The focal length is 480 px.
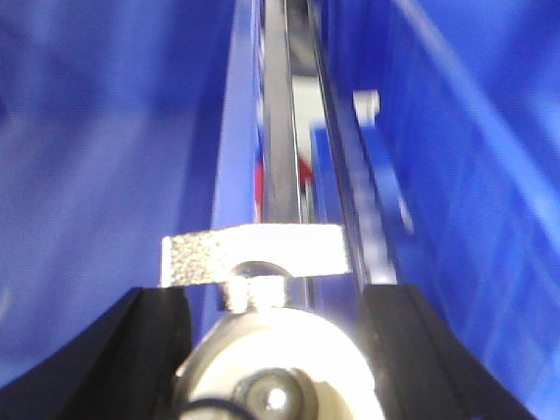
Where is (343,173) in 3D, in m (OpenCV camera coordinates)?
(0.068, -0.040, 0.519)

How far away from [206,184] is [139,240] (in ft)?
0.311

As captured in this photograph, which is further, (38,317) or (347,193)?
(347,193)

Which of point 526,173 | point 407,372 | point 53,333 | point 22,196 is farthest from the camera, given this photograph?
point 22,196

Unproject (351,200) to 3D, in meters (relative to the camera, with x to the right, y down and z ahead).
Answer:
(0.072, -0.010, 0.493)

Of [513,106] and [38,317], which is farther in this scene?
[513,106]

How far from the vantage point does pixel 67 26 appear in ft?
1.789

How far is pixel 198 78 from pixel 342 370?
533 mm

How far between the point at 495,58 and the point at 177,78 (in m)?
0.386

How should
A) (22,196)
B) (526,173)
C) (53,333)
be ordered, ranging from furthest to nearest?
(22,196) → (53,333) → (526,173)

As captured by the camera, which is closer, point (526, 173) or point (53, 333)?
point (526, 173)

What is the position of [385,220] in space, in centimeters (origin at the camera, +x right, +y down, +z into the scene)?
(10.1, 1.0, 47.1)

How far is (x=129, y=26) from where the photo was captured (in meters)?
0.556

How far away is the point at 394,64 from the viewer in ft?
1.634

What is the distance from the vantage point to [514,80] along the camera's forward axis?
0.601 meters

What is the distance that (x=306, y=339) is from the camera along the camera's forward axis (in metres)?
0.098

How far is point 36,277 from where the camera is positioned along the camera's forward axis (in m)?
0.424

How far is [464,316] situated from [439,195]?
9.2 cm

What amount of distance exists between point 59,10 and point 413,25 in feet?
1.238

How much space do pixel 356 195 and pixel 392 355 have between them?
41.6 cm

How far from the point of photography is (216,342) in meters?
0.097

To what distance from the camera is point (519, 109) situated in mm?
593

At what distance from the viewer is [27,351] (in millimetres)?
371
